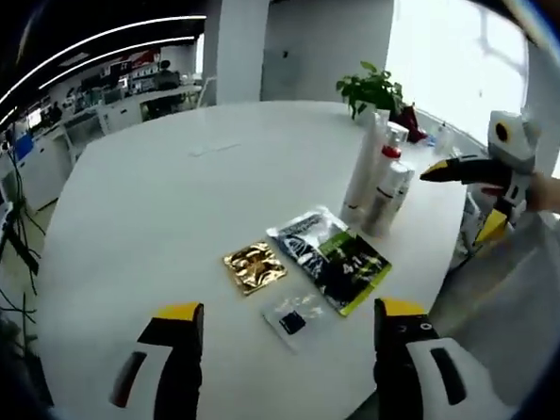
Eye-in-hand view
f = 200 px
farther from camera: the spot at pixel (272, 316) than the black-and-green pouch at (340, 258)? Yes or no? No.
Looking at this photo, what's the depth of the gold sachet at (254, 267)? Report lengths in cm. 24 cm.
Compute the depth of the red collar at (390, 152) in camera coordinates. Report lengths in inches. 10 in.
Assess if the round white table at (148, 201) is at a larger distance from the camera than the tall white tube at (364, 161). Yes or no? Yes.
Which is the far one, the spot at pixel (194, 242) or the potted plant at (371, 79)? The potted plant at (371, 79).
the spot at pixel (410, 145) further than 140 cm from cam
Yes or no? No.
